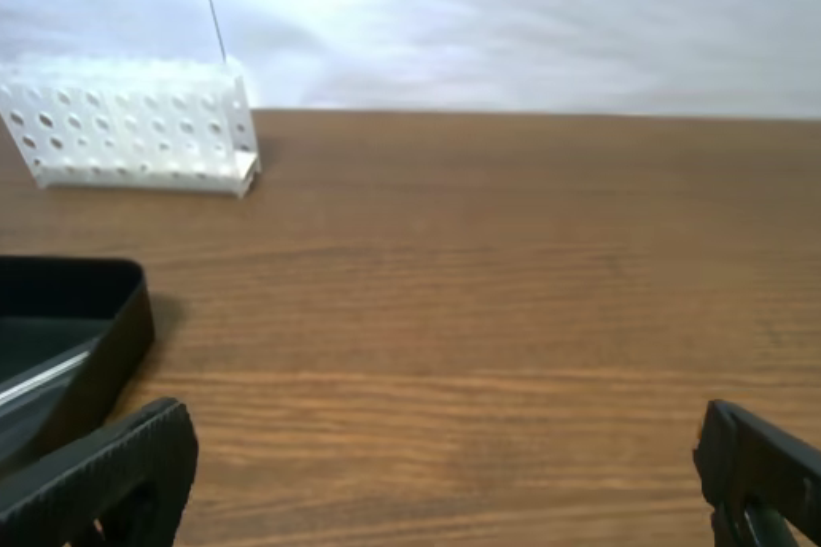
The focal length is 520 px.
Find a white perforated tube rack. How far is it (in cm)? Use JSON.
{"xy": [120, 123], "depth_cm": 40.2}
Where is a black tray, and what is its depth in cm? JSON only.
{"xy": [45, 323], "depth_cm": 31.1}
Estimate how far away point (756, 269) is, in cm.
38.4
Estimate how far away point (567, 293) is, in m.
0.354
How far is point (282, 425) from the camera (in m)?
0.265
